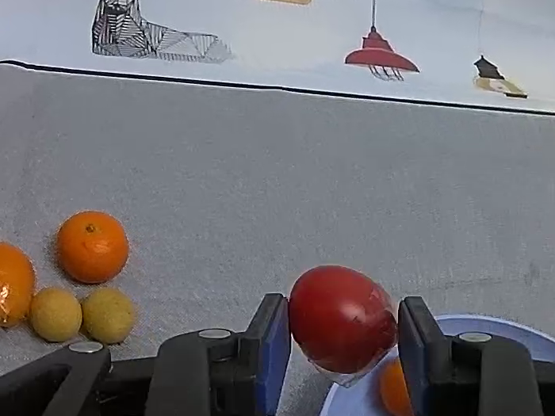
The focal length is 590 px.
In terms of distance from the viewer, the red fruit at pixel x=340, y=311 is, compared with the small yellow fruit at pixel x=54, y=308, closer.
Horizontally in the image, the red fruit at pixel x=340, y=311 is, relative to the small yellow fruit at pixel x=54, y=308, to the right.
